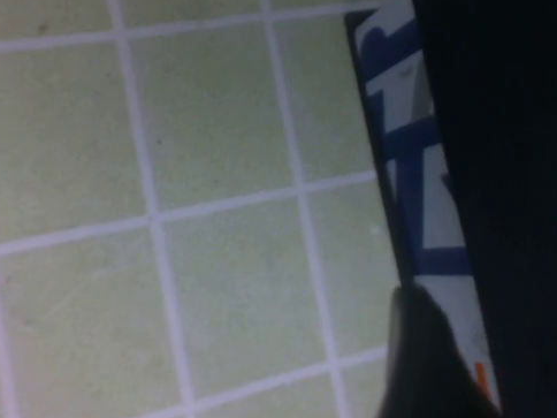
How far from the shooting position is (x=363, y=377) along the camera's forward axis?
0.621 ft

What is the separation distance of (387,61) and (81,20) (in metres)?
0.078

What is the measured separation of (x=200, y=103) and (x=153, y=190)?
27mm

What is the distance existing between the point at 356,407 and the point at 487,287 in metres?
0.052

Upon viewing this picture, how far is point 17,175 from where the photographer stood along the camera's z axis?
0.552 feet

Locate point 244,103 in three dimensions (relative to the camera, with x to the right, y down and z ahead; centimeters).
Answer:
(-0.9, -2.8, 18.7)

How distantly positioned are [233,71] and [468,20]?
0.061m

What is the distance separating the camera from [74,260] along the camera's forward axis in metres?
0.170

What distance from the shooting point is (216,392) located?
0.178 metres

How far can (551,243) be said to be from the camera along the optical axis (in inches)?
6.53

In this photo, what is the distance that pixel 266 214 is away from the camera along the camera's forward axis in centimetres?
18.6

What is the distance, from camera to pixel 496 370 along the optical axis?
0.522 ft

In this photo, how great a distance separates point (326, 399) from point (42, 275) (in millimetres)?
79

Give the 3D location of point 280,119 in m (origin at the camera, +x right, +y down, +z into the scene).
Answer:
(0.000, -0.024, 0.190)

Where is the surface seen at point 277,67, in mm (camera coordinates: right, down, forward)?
(0, -39, 191)

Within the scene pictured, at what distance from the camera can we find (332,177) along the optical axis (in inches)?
7.57

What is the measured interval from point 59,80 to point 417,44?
87 mm

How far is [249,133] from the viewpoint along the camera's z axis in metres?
0.187
